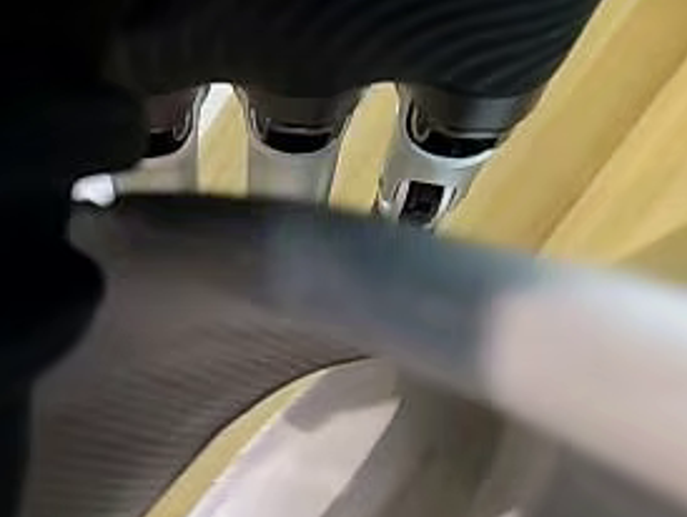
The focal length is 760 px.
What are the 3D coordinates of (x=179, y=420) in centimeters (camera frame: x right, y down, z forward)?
(-2.3, 2.2, 10.2)

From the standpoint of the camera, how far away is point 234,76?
3.06 inches

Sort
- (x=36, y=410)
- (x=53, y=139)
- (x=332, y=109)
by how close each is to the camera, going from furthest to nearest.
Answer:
(x=332, y=109), (x=36, y=410), (x=53, y=139)

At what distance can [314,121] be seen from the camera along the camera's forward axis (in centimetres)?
10.4

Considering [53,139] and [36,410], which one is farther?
[36,410]

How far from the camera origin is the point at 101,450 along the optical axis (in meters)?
0.09

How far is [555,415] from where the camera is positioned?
0.09m

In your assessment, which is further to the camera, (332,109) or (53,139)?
(332,109)

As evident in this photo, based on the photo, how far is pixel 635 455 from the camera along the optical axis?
3.70 inches

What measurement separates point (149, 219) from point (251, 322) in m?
0.02

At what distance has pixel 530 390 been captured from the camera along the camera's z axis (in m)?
0.09

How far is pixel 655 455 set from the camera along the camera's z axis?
0.09 m

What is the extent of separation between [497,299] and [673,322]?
0.062 feet

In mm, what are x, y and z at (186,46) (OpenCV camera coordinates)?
(-14, -18, 67)

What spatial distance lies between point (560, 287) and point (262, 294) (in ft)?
0.11

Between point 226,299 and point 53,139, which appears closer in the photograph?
point 53,139

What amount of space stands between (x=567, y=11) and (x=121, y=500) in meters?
0.08

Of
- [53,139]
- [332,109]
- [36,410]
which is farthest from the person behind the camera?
[332,109]

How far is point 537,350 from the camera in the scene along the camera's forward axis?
0.292ft

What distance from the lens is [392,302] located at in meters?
0.09

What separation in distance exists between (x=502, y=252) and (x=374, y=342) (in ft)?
0.06

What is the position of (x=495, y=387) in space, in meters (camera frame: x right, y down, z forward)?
(0.018, 0.015, 0.091)

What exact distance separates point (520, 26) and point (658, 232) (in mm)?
82
